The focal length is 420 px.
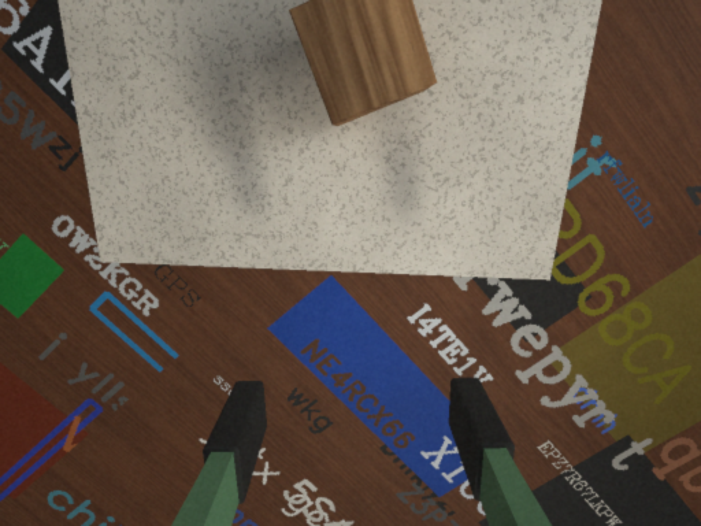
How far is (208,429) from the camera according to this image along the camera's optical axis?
264mm

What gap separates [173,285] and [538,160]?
0.667 ft

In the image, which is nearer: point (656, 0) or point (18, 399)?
point (656, 0)

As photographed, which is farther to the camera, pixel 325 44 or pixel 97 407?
pixel 97 407

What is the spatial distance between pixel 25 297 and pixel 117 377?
0.224ft

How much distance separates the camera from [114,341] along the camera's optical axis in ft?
0.811

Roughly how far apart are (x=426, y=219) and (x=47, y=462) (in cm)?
29.1

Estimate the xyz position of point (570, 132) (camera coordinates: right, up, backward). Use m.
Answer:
(0.105, 0.062, -0.201)

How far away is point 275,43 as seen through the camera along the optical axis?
194mm

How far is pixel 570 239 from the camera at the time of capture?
0.218 meters

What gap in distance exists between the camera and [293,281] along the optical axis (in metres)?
0.231

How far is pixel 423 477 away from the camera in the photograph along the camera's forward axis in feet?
0.882

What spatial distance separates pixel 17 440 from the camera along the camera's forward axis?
0.273 metres

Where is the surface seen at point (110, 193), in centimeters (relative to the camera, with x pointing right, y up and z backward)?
(-12.5, 3.6, -21.9)

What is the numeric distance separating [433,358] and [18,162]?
245mm

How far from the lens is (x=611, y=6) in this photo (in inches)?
7.29

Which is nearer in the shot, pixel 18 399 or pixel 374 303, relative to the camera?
pixel 374 303
